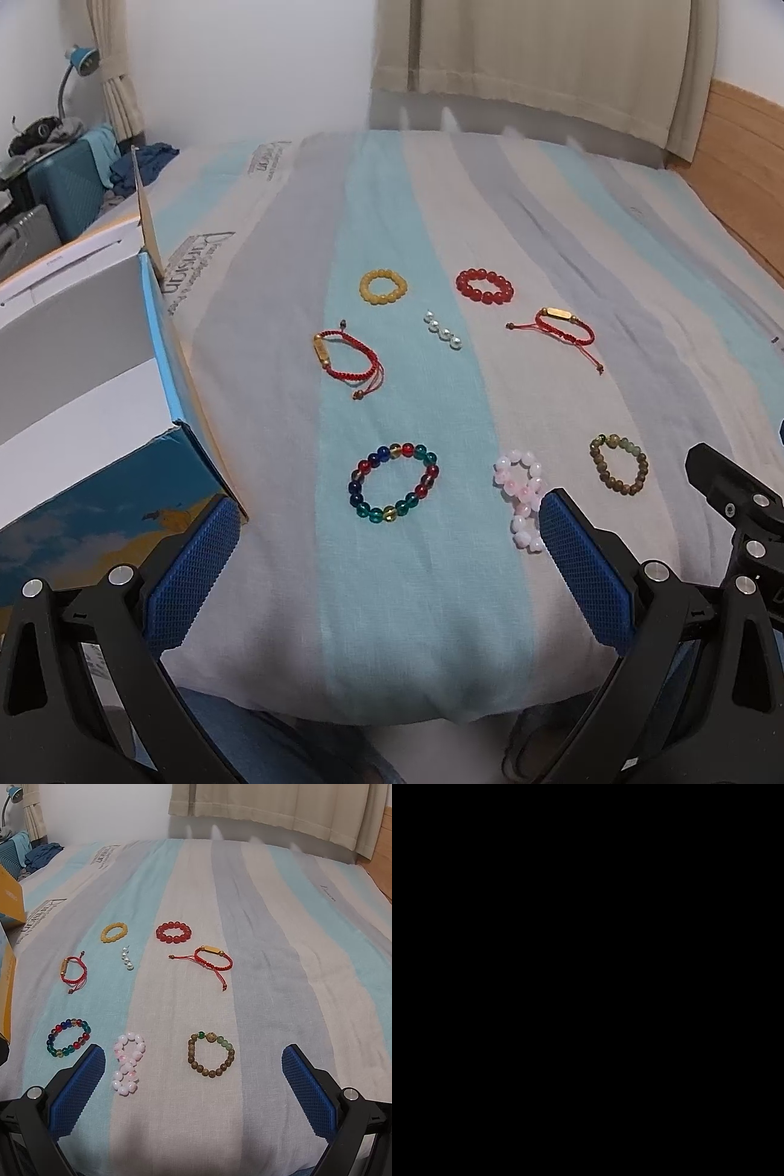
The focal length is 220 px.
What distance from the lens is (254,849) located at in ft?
3.08

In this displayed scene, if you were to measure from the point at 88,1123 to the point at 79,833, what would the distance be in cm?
143.5

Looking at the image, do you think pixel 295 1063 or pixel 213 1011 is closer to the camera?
pixel 295 1063

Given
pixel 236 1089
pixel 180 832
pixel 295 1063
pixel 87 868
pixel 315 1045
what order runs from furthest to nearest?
pixel 180 832
pixel 87 868
pixel 315 1045
pixel 236 1089
pixel 295 1063

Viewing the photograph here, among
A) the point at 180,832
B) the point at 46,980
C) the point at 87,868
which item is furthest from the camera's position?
the point at 180,832

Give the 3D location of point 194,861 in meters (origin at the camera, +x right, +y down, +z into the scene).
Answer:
(-0.009, -0.480, 0.800)

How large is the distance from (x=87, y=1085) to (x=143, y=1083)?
16.0 centimetres

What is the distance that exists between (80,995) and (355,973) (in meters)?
0.52

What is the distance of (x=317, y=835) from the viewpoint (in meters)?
0.89

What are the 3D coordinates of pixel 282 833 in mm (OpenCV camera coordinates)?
(498, -854, 1000)

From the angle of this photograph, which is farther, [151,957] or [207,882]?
[207,882]

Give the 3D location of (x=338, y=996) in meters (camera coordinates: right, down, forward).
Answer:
(0.252, 0.028, 0.329)

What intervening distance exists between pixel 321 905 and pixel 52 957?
2.489 feet

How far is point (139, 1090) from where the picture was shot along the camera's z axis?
0.22m

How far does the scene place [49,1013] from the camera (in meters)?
0.28

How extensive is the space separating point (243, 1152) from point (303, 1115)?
83 millimetres

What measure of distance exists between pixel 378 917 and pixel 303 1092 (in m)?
0.93

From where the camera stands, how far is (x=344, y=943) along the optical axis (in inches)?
17.89

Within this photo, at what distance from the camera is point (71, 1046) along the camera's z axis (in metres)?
0.25

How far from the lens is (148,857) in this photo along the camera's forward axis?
0.84m

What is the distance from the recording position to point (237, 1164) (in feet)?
0.54

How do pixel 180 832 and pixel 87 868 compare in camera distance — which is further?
pixel 180 832

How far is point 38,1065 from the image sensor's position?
0.22 metres
